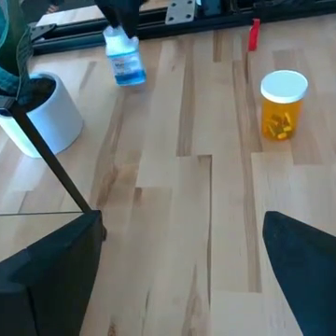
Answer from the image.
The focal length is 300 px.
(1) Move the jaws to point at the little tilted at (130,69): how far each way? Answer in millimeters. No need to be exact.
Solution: 50 millimetres to the left, 44 millimetres up
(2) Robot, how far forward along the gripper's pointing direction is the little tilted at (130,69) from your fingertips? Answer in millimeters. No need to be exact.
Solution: 370 millimetres
